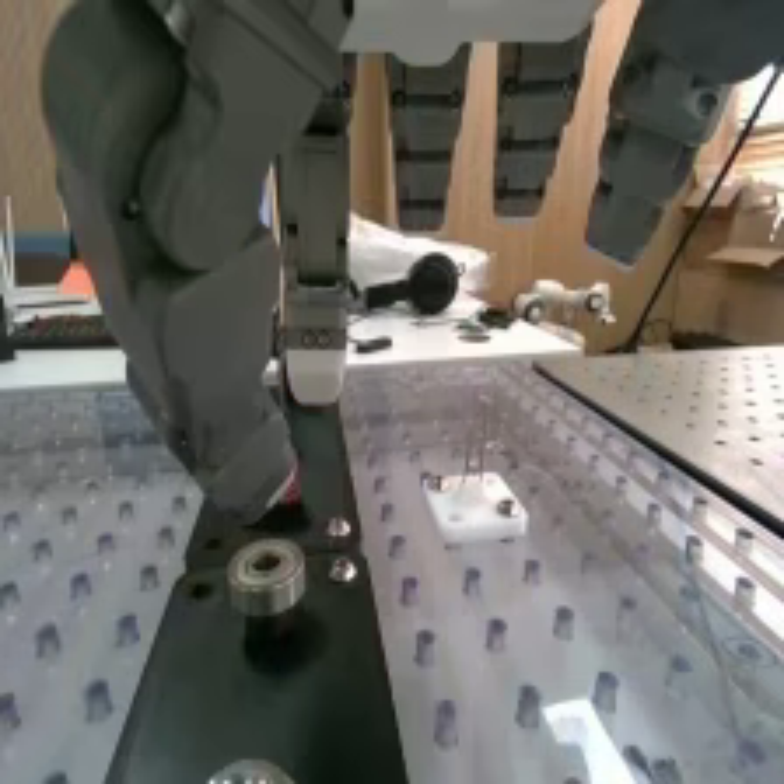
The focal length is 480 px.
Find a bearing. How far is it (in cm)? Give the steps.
Pixel: (267, 575)
Endpoints: (229, 579), (306, 579)
Size in pixels = 306 - 229 = 77 px
Real size ≈ 2.2 cm
Depth = focal length * real size / size in pixels = 480 * 2.2 / 77 = 13.7 cm
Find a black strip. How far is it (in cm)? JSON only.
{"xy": [344, 673], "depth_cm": 13.3}
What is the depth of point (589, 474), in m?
0.25
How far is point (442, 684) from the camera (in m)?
0.14
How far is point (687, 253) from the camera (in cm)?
285.4
